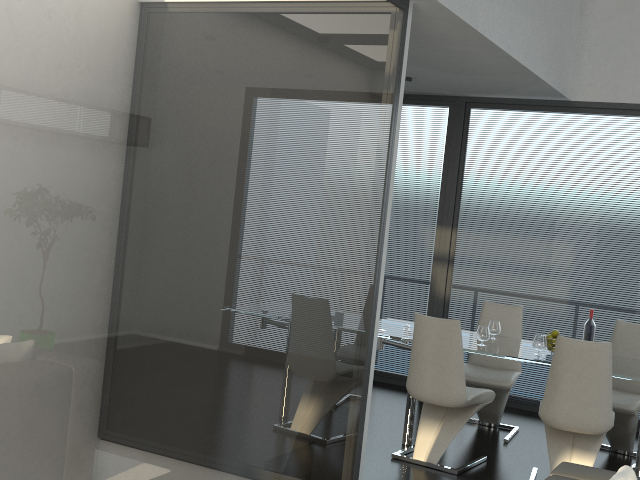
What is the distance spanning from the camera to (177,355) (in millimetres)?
3190

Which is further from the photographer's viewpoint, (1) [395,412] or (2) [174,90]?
(1) [395,412]

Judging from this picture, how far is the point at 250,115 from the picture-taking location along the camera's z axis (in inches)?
135

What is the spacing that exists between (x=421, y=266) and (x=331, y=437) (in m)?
3.92

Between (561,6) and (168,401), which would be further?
(561,6)

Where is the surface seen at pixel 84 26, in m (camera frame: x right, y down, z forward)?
(-0.68, -0.62, 2.61)

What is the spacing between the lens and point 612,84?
7.35 m

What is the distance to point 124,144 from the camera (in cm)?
282

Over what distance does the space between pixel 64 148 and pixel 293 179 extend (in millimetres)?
1338

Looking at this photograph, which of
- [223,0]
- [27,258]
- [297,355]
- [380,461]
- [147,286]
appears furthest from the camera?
[380,461]

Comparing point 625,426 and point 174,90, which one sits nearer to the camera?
point 174,90

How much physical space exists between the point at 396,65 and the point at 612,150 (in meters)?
3.47

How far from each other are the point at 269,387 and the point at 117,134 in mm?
1451

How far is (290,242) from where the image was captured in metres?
3.81

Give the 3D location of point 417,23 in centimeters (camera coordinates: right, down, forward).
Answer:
(57, -127, 517)

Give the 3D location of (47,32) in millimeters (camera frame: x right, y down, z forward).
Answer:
(-754, -575, 2489)

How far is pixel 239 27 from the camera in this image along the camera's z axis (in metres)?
3.30

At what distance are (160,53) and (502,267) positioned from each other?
211 inches

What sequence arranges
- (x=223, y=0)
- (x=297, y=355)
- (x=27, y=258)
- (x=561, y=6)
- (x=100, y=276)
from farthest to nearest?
(x=561, y=6), (x=297, y=355), (x=223, y=0), (x=100, y=276), (x=27, y=258)

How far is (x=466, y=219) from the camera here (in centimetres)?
794

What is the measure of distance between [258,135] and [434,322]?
95.8 inches

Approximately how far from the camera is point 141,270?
2.96 meters

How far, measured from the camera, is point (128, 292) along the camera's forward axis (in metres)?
2.92
